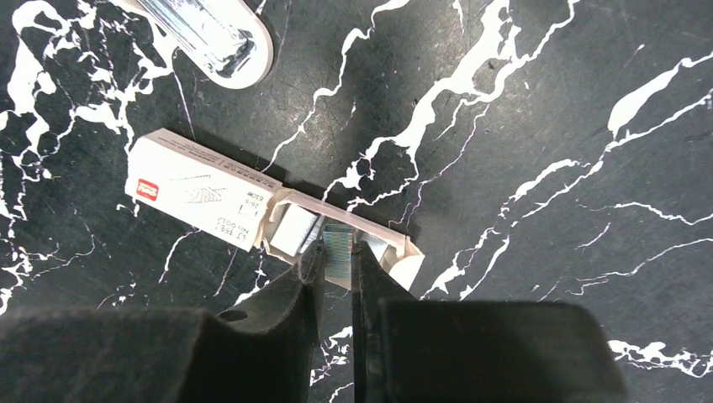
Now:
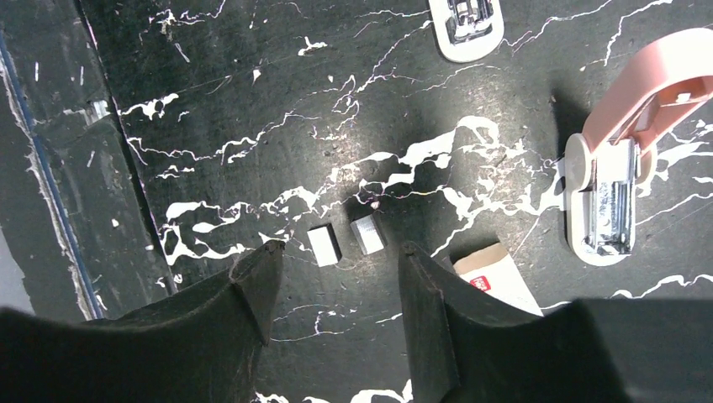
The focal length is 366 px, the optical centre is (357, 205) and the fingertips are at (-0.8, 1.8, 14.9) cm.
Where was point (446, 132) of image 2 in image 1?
[16, 48]
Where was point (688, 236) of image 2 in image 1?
out of view
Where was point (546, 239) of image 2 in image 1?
[202, 91]
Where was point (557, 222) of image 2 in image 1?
[191, 64]
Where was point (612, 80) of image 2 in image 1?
out of view
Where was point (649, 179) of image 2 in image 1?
out of view
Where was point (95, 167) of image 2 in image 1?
out of view
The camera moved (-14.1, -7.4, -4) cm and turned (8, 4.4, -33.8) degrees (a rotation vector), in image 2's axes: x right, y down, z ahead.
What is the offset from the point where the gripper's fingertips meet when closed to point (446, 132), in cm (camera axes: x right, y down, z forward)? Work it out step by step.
Match in image 1: (16, 48)
Lens distortion: small
With the camera's turn undone = (16, 48) rotated by (-8, -4.4, 33.8) degrees = (125, -68)
Parallax in x = 125 - 446 = -321 px
Pixels from centre = 125 - 357 = -232 px
Depth = (focal length · move right - pixels from centre · move ahead) / parallax = (366 · (-14.1) - (-232) · (-4)) / (-321) = (-5160.6 - 928) / (-321) = -6088.6 / (-321) = 19.0 cm
Right of the camera = (x - centre x) · depth / focal length = (446 - 357) · 19.0 / 366 = 4.6 cm
Down from the camera = (y - centre y) · depth / focal length = (132 - 205) · 19.0 / 366 = -3.8 cm
From the fingertips = (right, down, depth) - fingertips = (4.6, -3.8, 19.0) - (-0.8, 1.8, 14.9) = (5.4, -5.6, 4.1) cm
Between the fingers? no
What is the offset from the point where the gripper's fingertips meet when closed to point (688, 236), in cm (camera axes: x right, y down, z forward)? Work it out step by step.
Match in image 1: out of view, so can't triangulate
Depth ≈ 17.5 cm
Right of the camera ≈ 16.1 cm
Down from the camera ≈ 1.5 cm
From the fingertips = (right, down, depth) - fingertips = (16.1, 1.5, 17.5) - (-0.8, 1.8, 14.9) = (16.9, -0.3, 2.6) cm
Between the fingers? no
